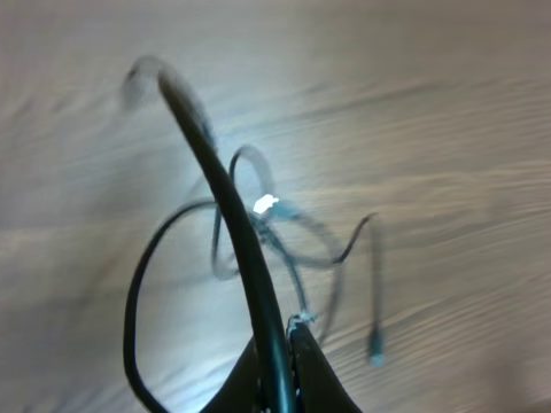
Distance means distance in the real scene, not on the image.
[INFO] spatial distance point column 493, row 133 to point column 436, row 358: 12.3 inches
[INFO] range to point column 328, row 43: 17.3 inches
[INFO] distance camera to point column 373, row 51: 17.9 inches
